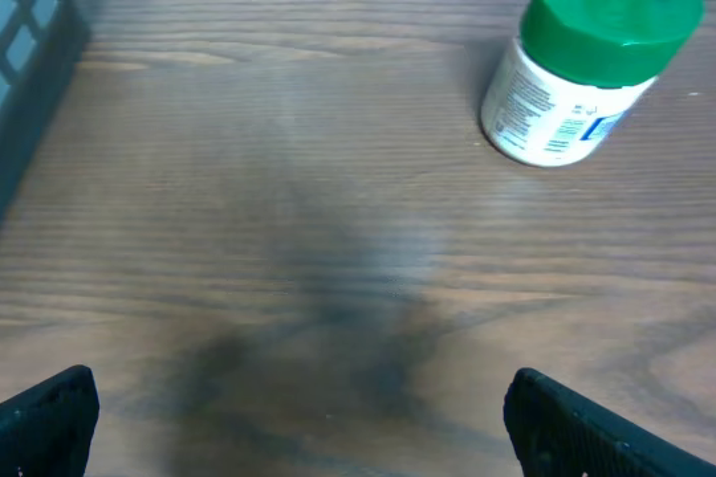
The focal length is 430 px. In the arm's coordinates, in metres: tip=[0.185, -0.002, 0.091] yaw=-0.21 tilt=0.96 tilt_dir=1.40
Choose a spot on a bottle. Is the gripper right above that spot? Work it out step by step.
Bottle: pixel (593, 48)
Spot straight below the gripper: (305, 433)
Error right in the picture ≈ 0.121 m
Error up in the picture ≈ 0.140 m
Picture right, in the arm's axes = (cos(yaw), sin(yaw)) = (cos(-0.21), sin(-0.21)) = (0.978, -0.208)
Picture up, in the arm's axes = (-sin(yaw), cos(yaw)) = (0.208, 0.978)
Move = error right * picture right + error up * picture up = 0.121 * (0.978, -0.208) + 0.140 * (0.208, 0.978) = (0.147, 0.112) m
Goal = tip + move = (0.185, -0.002) + (0.147, 0.112) = (0.332, 0.110) m
Distance to move = sqrt(0.147^2 + 0.112^2) = 0.185 m
Lined up (within 0.02 m)? 0.185 >= 0.02, so no
